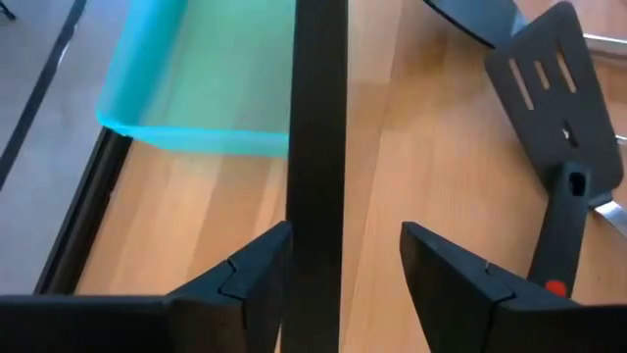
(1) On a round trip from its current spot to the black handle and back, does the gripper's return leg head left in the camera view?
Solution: yes
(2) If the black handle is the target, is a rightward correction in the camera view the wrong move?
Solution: no
